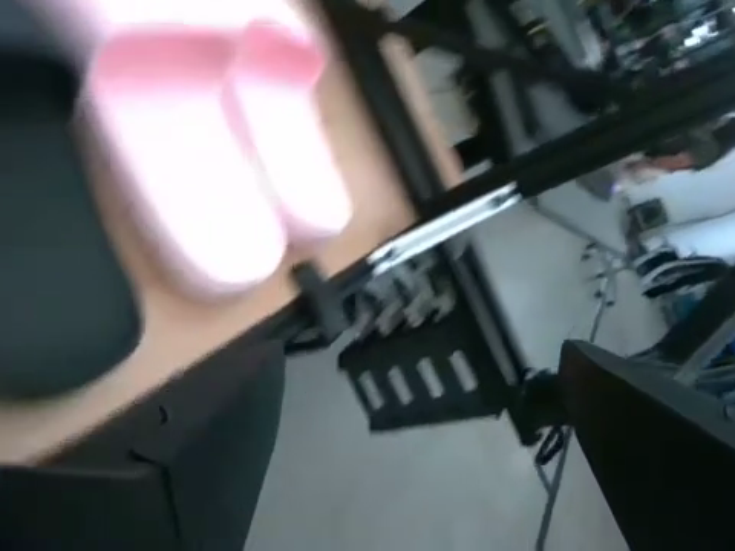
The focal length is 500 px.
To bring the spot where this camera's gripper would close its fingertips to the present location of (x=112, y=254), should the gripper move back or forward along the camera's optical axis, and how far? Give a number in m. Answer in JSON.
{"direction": "forward", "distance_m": 0.123}

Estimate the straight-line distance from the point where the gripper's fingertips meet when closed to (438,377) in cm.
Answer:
48.0

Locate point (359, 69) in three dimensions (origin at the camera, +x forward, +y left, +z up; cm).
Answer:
(50.9, 0.8, 21.1)

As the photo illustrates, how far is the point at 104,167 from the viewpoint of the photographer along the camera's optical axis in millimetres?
259

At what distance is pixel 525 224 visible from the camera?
11.691ft

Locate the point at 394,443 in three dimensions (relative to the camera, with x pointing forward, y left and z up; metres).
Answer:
(1.701, -0.093, -0.579)

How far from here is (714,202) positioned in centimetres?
498.8

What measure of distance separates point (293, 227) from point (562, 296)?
12.308 feet

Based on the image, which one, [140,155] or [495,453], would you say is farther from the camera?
[495,453]

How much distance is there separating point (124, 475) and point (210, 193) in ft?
0.81

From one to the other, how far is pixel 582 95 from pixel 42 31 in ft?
1.26

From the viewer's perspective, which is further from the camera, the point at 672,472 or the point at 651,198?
the point at 651,198

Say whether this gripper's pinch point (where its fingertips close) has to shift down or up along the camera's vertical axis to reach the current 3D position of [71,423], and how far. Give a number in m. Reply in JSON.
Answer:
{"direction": "down", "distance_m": 0.044}

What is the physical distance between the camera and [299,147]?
1.162 ft

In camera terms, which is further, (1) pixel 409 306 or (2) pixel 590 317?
(2) pixel 590 317

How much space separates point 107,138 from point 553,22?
2.684 feet

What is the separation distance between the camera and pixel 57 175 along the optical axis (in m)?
0.22

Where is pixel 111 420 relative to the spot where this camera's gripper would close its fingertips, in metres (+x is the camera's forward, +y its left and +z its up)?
(0.122, 0.132, -0.047)

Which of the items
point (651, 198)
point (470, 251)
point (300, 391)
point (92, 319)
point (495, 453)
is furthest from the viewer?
point (651, 198)

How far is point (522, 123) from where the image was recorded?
71.3cm

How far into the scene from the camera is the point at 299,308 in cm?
35.5

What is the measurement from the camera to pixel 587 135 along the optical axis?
42.0cm

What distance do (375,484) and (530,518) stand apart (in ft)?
3.77

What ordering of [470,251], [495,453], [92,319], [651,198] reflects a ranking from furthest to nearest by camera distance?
[651,198]
[495,453]
[470,251]
[92,319]

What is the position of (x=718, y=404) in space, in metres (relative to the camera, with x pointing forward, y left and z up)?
(0.072, -0.053, -0.020)

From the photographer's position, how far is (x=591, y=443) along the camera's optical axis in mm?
92

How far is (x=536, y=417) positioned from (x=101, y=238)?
480 millimetres
